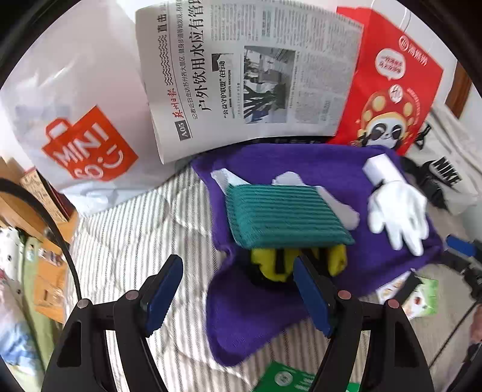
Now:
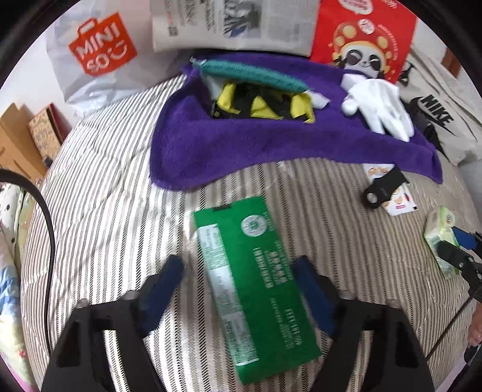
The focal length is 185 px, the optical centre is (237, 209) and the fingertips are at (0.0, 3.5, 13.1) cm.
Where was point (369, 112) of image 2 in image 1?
[393, 228]
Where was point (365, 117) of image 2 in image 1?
[388, 233]
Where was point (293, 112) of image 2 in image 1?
[331, 271]
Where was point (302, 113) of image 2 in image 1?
[338, 266]
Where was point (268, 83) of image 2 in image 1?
[309, 242]
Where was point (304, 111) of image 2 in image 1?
[339, 260]
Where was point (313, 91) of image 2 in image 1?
[341, 202]
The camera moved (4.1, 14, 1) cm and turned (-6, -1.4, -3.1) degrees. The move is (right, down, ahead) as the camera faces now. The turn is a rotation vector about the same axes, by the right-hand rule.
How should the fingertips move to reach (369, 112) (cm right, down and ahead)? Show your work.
Same point in image 1: (393, 228)
Lens distortion: too large to triangulate
Depth by eye ≈ 16.6 cm
Right of the camera ≈ 16.8 cm
Down from the camera ≈ -12.3 cm
From the fingertips = (right, down, depth) - fingertips = (16.8, -12.3, 16.6) - (0.0, 3.5, 13.1) = (16.8, -15.8, 3.5) cm
Between the fingers? no
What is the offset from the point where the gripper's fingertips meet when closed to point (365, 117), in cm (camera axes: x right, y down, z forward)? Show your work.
Same point in image 1: (388, 233)
Lens distortion: too large to triangulate
Depth by eye ≈ 17.6 cm
Right of the camera ≈ 16.7 cm
Down from the camera ≈ -12.1 cm
From the fingertips = (right, down, depth) - fingertips = (16.7, -12.1, 17.6) - (0.0, 3.5, 13.1) = (16.7, -15.6, 4.5) cm
Between the fingers? no
